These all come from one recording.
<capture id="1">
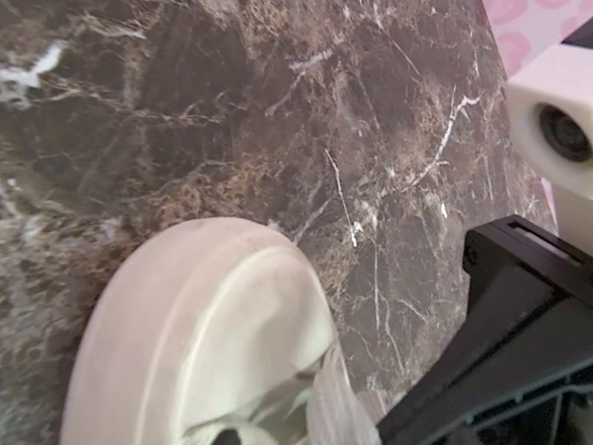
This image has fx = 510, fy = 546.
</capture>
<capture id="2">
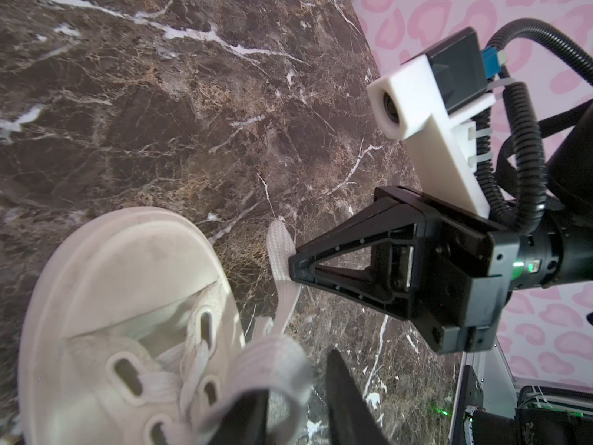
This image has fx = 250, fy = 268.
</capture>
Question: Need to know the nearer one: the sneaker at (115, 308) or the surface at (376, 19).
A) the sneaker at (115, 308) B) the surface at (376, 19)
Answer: A) the sneaker at (115, 308)

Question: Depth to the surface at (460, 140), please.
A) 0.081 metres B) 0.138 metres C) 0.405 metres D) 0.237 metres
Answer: B) 0.138 metres

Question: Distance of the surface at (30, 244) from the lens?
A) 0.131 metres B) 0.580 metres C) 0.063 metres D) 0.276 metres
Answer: A) 0.131 metres

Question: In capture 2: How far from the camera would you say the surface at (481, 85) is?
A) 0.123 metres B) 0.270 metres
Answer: A) 0.123 metres

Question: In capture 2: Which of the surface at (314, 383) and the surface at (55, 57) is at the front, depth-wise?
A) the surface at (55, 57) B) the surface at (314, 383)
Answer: A) the surface at (55, 57)

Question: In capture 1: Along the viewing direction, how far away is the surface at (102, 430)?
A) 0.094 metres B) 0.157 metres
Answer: B) 0.157 metres

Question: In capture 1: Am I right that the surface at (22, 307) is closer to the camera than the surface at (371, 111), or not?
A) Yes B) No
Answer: A) Yes

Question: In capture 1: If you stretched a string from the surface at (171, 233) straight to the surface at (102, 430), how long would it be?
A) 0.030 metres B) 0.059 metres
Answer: B) 0.059 metres

